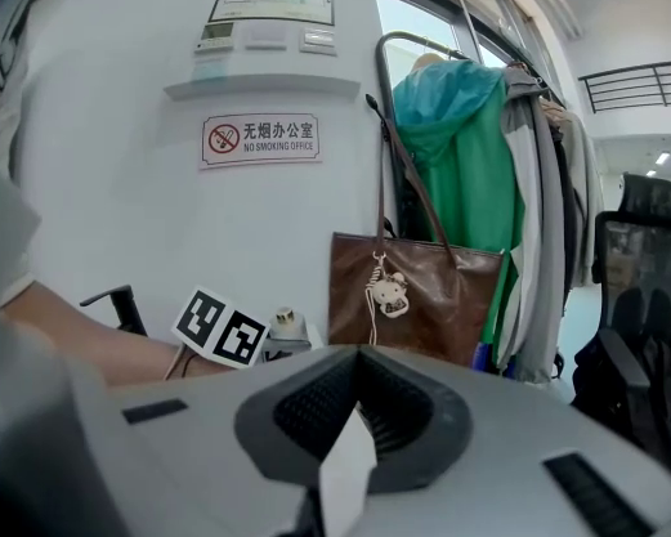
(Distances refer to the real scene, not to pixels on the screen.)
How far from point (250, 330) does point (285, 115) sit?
416mm

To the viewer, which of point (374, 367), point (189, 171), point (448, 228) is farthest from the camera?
point (448, 228)

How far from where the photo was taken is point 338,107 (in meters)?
0.361

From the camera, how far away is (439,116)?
1.069ft

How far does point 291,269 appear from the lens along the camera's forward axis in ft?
1.407

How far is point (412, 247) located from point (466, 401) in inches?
13.88

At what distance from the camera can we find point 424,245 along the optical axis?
36.8 centimetres

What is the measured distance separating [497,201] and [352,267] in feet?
1.108

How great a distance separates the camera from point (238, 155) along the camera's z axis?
13.42 inches

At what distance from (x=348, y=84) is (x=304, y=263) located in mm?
419

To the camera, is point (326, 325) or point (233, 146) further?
point (326, 325)

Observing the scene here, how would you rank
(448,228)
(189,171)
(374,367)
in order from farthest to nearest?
(448,228)
(189,171)
(374,367)

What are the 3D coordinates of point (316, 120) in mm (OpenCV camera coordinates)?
(-50, -325, 360)

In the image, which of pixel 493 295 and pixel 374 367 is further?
pixel 493 295

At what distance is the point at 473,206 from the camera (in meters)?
0.349

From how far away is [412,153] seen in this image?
39.9 centimetres

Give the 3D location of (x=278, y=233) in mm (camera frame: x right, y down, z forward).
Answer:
(-121, -72, 403)

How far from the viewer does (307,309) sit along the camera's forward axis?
46.1 cm

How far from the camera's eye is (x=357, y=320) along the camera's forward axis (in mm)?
389

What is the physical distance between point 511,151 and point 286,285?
554mm

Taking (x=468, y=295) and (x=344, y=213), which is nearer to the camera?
(x=468, y=295)

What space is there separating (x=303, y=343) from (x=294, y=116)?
0.449 meters

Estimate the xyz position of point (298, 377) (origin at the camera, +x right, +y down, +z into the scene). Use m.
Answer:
(-0.016, 0.044, 0.074)
